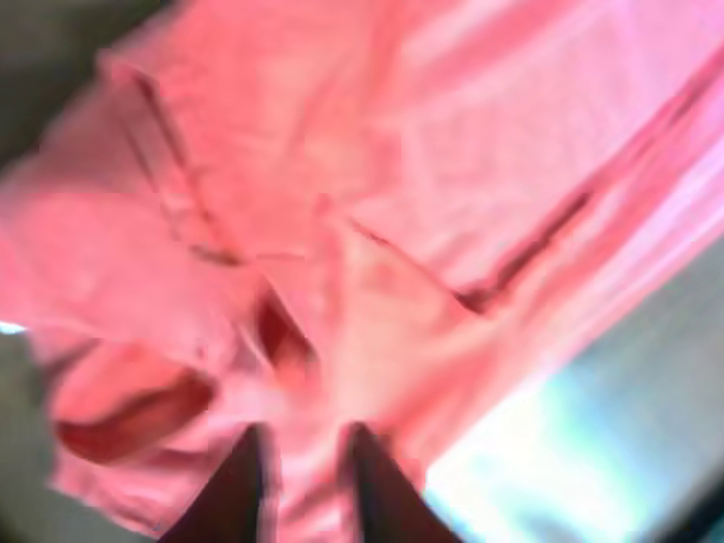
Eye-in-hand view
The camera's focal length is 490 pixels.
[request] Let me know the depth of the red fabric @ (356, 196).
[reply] About 9.9 inches.
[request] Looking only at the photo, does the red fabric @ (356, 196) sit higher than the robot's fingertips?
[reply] Yes.
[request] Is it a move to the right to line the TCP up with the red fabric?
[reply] Yes.
